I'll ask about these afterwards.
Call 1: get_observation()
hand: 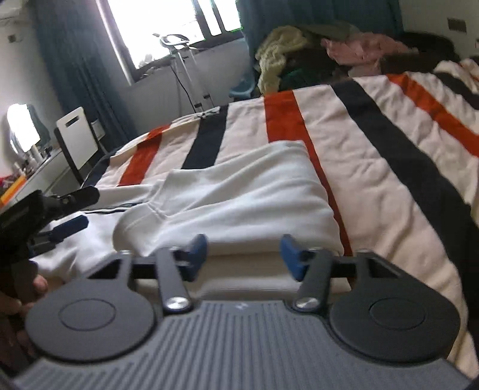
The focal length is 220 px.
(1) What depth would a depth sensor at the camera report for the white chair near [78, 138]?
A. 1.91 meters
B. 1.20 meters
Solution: B
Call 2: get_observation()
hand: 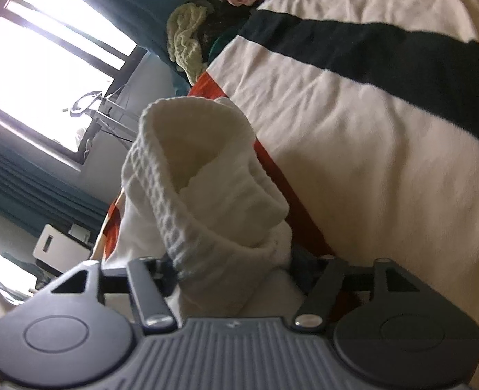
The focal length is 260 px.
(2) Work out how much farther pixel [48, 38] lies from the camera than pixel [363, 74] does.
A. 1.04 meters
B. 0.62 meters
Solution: A
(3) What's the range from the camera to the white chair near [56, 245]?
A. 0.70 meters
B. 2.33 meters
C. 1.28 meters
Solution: C
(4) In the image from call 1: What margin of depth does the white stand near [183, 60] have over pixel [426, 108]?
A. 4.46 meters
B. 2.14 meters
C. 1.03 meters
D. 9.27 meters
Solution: C
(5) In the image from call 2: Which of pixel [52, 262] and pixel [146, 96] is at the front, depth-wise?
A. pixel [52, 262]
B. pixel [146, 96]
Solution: A
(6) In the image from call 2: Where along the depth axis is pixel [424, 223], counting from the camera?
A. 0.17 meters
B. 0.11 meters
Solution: B
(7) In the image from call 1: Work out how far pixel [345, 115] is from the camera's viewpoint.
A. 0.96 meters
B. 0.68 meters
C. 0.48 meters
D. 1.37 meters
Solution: C
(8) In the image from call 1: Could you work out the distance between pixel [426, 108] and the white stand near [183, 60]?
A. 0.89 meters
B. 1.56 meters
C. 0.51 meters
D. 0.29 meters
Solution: B
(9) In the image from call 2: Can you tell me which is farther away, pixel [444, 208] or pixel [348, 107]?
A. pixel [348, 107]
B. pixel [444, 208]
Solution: A
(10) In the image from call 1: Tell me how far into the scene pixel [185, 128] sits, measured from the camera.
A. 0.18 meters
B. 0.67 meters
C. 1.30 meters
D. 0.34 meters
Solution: B
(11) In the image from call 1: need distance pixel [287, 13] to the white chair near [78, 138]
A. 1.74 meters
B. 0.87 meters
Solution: A
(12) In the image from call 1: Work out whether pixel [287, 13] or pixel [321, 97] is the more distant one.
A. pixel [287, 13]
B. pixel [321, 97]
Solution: A
